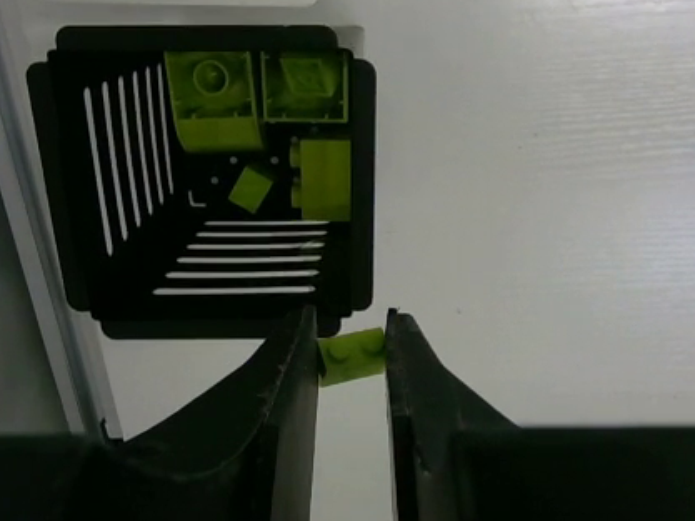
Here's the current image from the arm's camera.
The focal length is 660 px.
Operator: What's the distance to the point at <264, 323> from the camera position?
1) 18.8cm 2) 9.5cm
Robot: 1
Operator: Checking: how far is the point at <112, 203> from my camera right now?
1) 9.5cm 2) 13.9cm 3) 20.4cm 4) 30.0cm
Robot: 3
Operator: Guess how far the point at <185, 263> is from the lens.
1) 34.4cm 2) 22.9cm
Robot: 2
